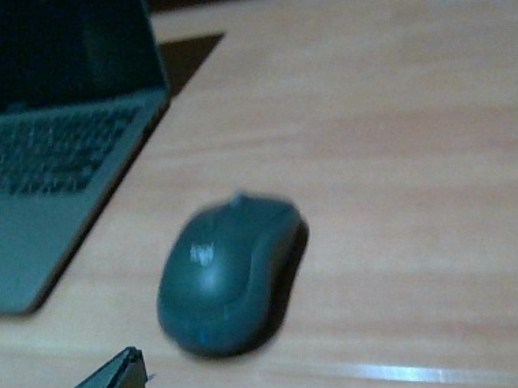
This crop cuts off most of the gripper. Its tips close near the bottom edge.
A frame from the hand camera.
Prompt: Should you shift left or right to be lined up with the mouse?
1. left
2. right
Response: 1

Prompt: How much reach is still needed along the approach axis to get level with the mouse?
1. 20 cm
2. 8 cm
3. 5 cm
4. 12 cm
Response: 4

